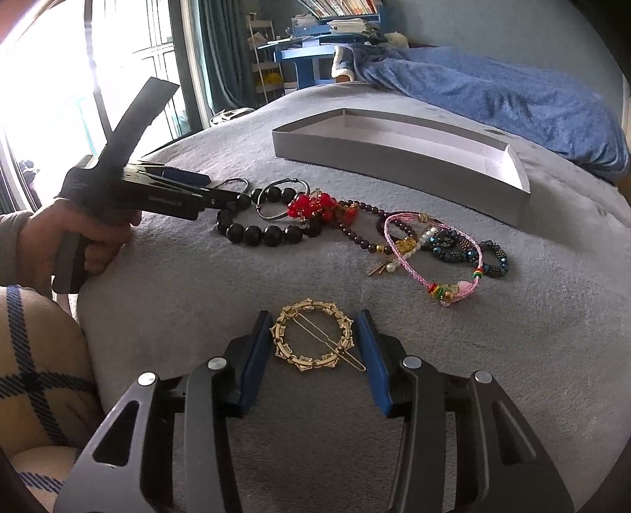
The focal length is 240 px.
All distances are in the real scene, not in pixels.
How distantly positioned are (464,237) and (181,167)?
1.246 ft

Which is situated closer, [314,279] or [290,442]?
[290,442]

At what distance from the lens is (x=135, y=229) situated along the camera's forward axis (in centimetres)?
20.3

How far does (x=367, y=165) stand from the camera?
0.226 m

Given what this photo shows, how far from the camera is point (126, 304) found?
5.17 inches

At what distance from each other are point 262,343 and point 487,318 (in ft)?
0.397

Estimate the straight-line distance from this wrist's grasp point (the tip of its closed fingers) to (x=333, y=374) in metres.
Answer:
0.035

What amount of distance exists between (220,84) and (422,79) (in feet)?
5.201

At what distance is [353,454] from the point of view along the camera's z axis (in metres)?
0.071

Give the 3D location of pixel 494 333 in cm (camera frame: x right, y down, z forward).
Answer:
(10.0, 4.1, 10.2)

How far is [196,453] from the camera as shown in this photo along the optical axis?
0.120ft

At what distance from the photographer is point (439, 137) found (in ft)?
1.011

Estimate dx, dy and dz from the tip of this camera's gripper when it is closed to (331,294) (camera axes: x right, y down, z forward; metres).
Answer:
(0.009, -0.017, 0.003)

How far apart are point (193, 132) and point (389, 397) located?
2.399 m

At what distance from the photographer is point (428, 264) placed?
5.68 inches

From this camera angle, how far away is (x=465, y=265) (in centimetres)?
14.0

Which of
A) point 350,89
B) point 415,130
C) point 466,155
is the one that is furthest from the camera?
point 350,89

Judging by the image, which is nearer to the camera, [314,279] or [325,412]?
[325,412]

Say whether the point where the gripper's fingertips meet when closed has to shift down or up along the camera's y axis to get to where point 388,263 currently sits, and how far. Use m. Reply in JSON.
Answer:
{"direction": "up", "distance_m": 0.034}

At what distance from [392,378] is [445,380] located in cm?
1.9

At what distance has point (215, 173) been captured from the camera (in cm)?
28.4

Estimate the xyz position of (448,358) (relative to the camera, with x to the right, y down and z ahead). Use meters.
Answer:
(0.066, 0.048, 0.097)

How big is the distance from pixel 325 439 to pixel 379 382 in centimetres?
3.6

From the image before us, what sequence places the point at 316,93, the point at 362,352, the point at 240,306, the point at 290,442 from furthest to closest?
the point at 316,93
the point at 240,306
the point at 362,352
the point at 290,442

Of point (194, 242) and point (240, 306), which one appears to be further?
point (194, 242)

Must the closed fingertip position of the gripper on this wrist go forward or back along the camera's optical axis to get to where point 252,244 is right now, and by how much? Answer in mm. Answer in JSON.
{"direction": "forward", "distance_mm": 37}

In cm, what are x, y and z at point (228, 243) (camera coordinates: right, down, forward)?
(-6.2, -1.2, 17.3)
